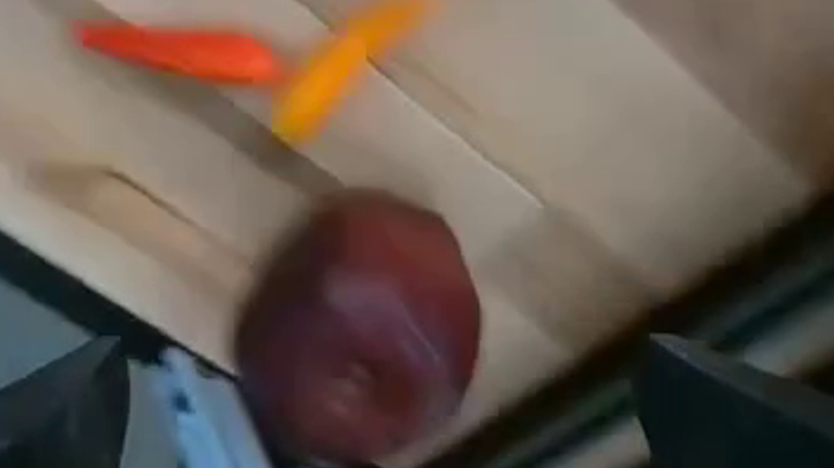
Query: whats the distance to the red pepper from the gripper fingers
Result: About 12.5 centimeters.
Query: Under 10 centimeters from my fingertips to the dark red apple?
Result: Yes.
